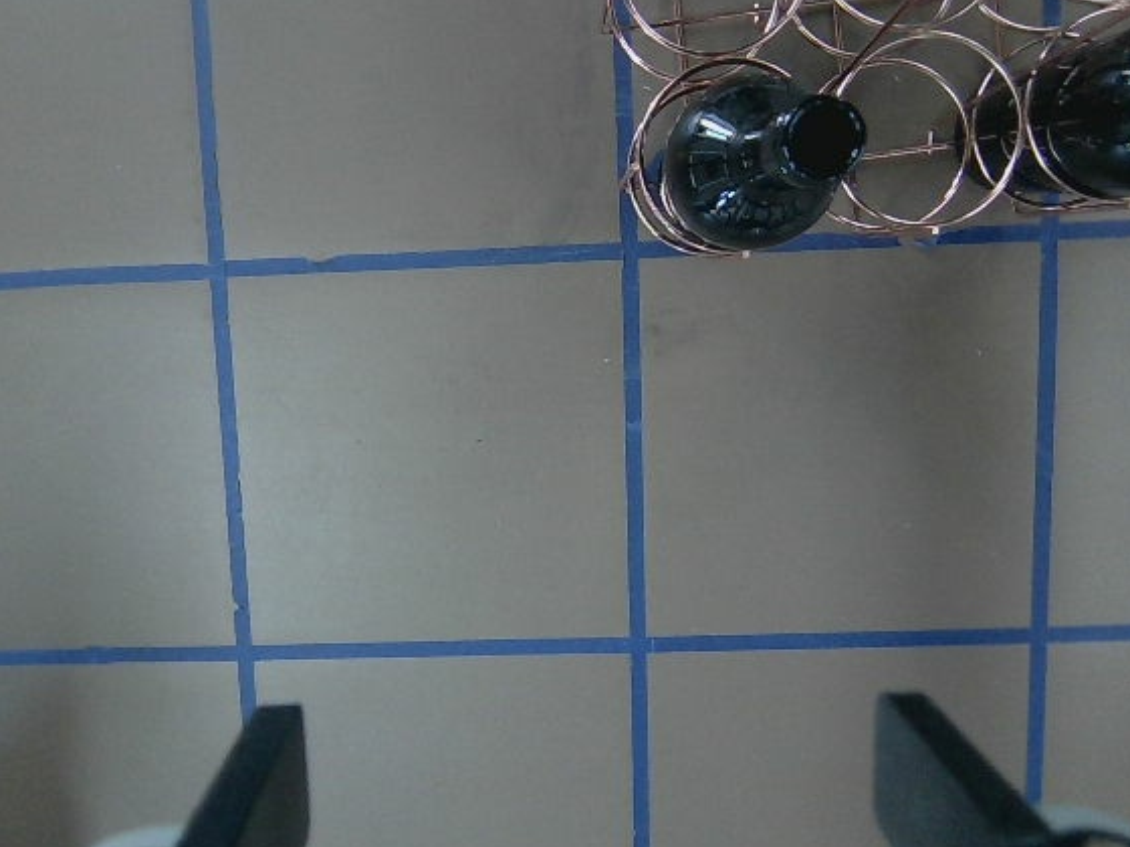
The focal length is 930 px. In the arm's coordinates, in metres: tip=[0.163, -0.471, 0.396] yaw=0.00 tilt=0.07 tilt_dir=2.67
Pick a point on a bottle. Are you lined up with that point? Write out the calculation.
Bottle: pixel (733, 162)
Spot straight below the gripper: (579, 430)
Gap right in the picture ≈ 0.061 m
Gap up in the picture ≈ 0.128 m
Picture right, in the arm's axes = (cos(yaw), sin(yaw)) = (cos(0.00), sin(0.00)) = (1.000, 0.000)
Picture up, in the arm's axes = (-sin(yaw), cos(yaw)) = (0.000, 1.000)
Move = gap right * picture right + gap up * picture up = 0.061 * (1.000, 0.000) + 0.128 * (0.000, 1.000) = (0.061, 0.128) m
Target = tip + move = (0.163, -0.471) + (0.061, 0.128) = (0.224, -0.343) m
Length of the move = sqrt(0.061^2 + 0.128^2) = 0.142 m
Lined up (within 0.02 m)? 0.142 >= 0.02, so no
